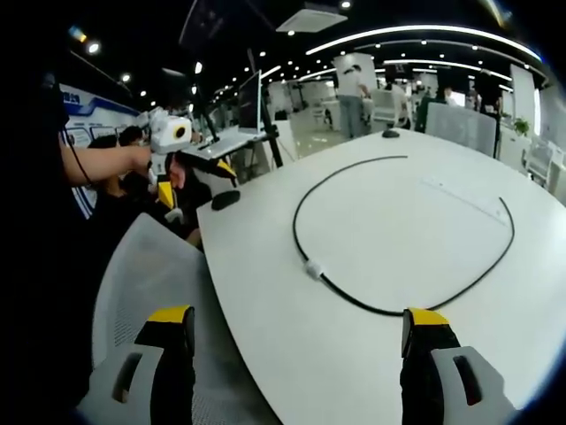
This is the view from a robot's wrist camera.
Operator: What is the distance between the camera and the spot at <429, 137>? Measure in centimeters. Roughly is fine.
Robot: 74
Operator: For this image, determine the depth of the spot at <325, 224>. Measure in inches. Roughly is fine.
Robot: 15
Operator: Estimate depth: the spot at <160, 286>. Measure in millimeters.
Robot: 257
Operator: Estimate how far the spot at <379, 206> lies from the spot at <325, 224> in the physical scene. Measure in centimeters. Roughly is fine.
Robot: 14
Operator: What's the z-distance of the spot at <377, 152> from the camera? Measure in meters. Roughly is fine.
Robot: 0.65
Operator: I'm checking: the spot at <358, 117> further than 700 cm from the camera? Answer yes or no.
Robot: no
